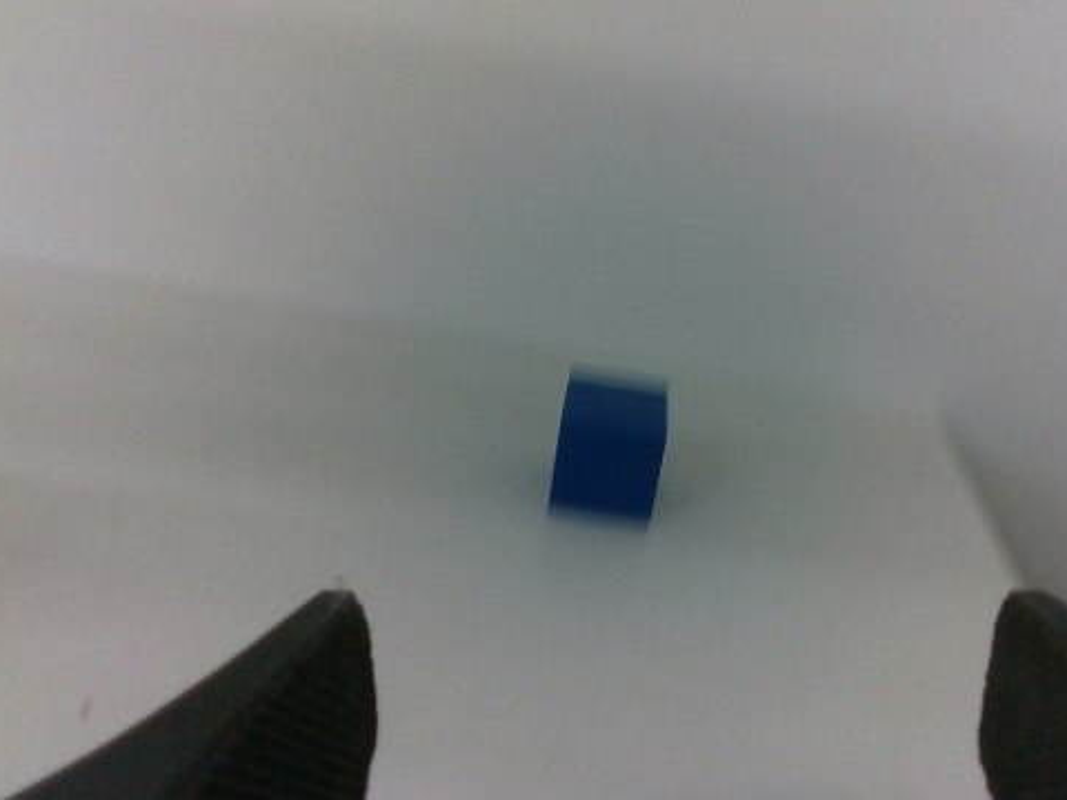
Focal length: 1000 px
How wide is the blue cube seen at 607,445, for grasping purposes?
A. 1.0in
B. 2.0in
B

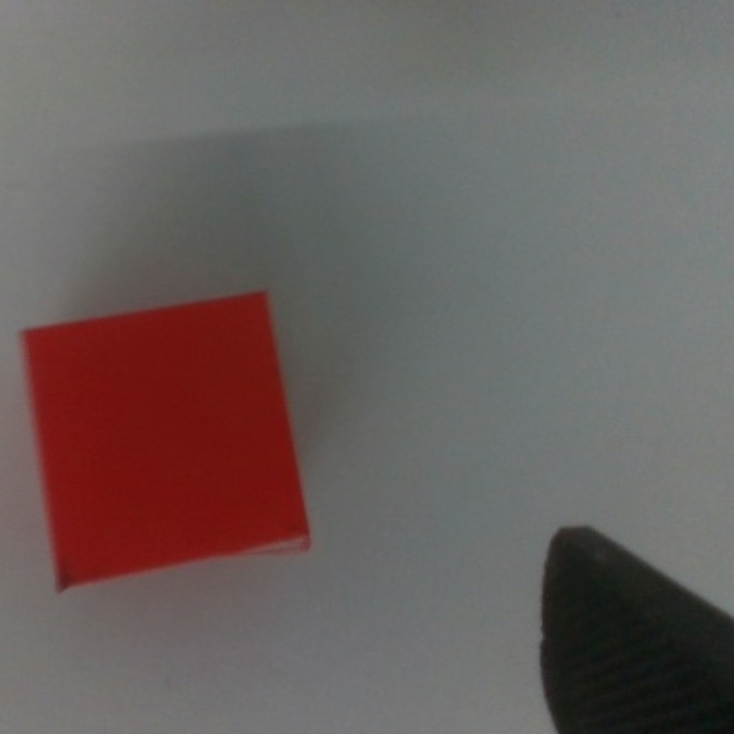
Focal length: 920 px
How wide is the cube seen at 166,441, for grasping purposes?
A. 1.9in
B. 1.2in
A

